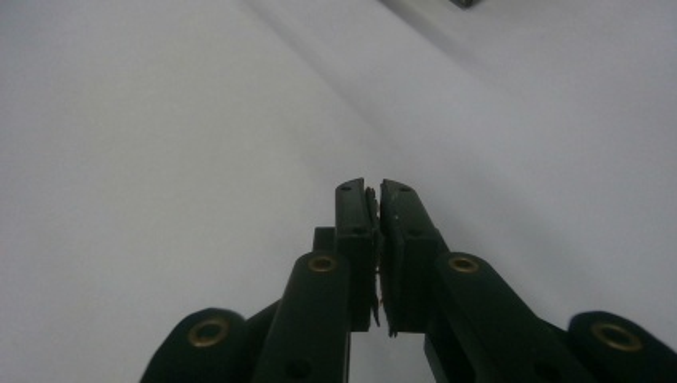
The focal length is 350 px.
[INFO] the spot at pixel (653, 61) camera range (cm): 20.2
[INFO] 3D distance between the spot at pixel (307, 69) and the spot at pixel (45, 149) (cm): 15.2
[INFO] nearer of the spot at pixel (307, 69) and the spot at pixel (157, 334): spot at pixel (157, 334)
[INFO] the spot at pixel (45, 149) depth from viewpoint (cm): 18.9
[INFO] the spot at pixel (134, 141) distance from viewpoint (cm): 19.0
[INFO] depth order the spot at pixel (481, 125) vs the spot at pixel (462, 276) - farther: spot at pixel (481, 125)
[INFO] the spot at pixel (653, 61) to the spot at pixel (462, 276) dist (cm): 23.1
